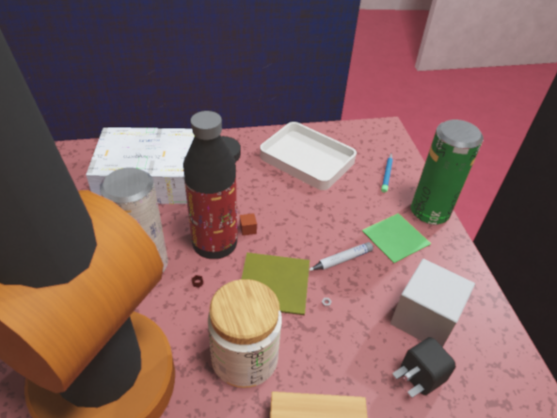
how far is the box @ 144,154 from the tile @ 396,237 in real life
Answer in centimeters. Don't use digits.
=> Thirty-five centimetres.
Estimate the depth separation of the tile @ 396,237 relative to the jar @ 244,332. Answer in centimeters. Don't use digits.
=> Twenty-one centimetres.
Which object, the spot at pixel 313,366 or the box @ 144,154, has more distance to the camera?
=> The box @ 144,154.
